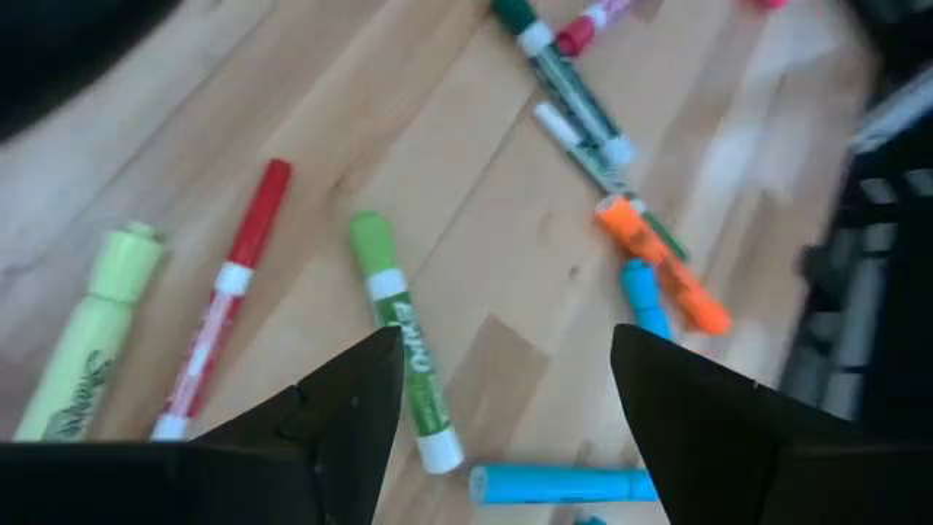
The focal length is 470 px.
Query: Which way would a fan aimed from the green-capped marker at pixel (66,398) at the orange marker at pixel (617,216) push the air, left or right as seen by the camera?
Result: Right
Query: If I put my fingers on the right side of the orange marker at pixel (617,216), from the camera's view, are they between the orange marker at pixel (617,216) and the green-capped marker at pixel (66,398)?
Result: No
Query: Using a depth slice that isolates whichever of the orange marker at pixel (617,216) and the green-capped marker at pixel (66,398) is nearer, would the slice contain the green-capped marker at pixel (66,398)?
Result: Yes
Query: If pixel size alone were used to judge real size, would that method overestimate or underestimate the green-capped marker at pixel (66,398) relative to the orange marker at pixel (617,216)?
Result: Overestimate
